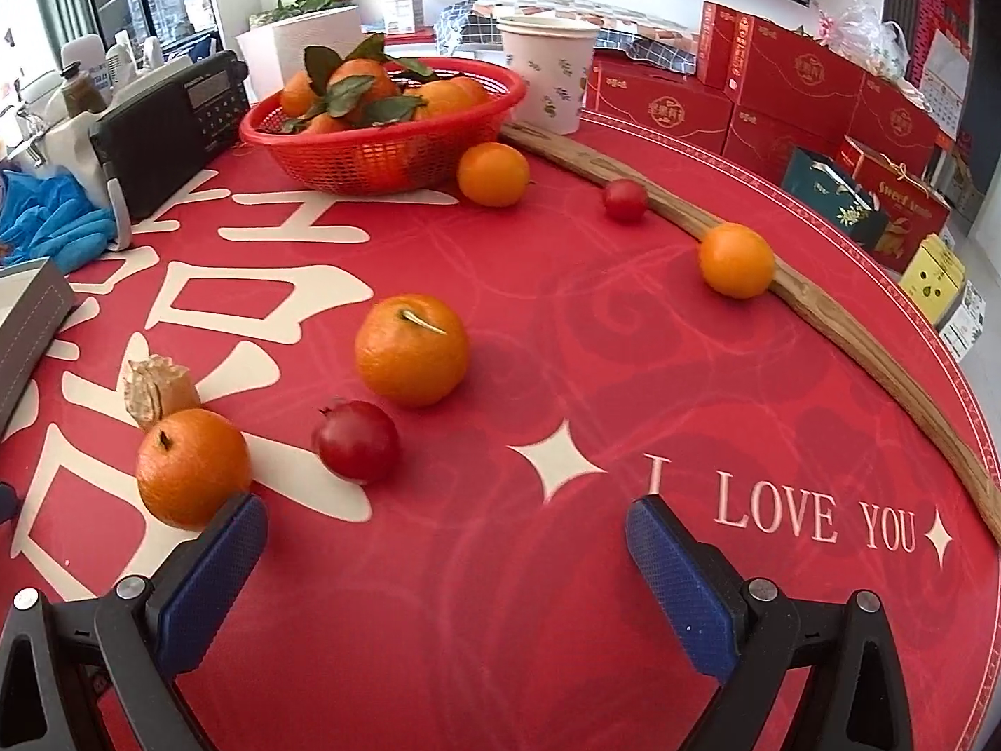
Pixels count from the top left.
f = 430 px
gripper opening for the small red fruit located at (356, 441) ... 2.4 centimetres
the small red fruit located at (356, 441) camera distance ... 11.3 centimetres
